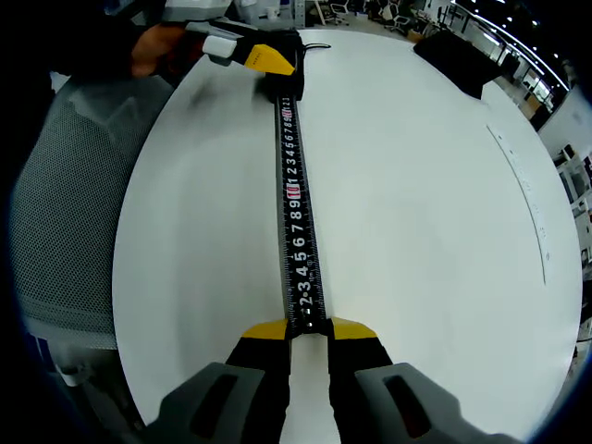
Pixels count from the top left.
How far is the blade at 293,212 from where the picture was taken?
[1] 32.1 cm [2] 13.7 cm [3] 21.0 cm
2
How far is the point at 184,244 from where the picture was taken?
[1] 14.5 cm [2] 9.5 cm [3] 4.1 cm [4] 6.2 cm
1
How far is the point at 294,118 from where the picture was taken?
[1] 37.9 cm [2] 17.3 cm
2
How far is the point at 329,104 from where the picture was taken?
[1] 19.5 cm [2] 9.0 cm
1
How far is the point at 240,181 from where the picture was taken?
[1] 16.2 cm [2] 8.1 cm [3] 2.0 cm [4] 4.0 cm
1
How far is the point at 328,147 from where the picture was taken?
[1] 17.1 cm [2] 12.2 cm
1
